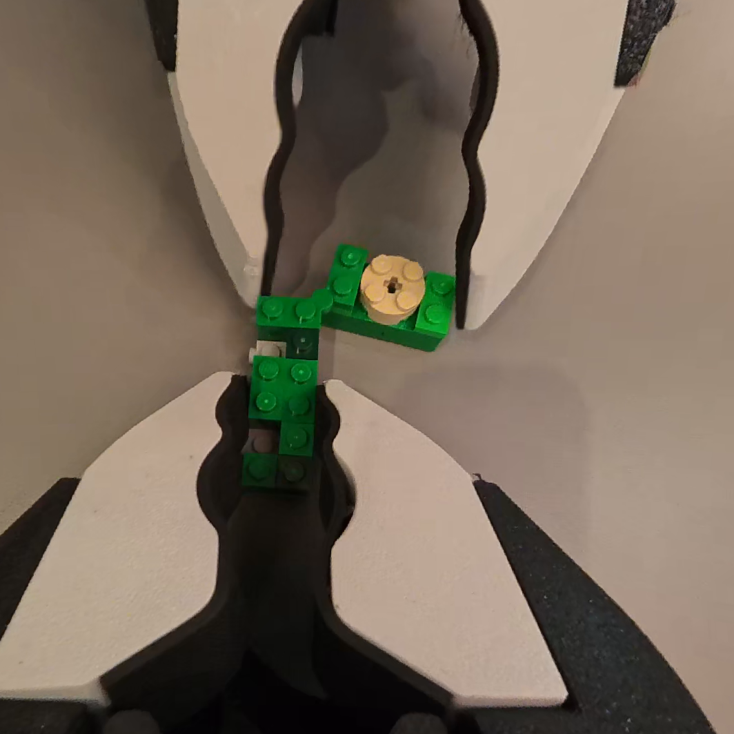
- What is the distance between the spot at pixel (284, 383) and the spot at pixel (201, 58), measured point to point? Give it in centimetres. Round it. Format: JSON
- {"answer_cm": 7}
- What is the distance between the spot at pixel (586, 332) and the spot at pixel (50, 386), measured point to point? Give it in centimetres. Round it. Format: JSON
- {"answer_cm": 15}
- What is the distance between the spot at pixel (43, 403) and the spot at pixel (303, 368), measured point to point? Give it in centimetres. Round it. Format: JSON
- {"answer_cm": 7}
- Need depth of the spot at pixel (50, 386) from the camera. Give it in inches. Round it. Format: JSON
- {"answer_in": 5}
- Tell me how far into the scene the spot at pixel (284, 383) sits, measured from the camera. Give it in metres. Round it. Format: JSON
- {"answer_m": 0.13}
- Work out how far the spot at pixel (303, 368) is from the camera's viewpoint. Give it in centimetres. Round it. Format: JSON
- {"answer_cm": 13}
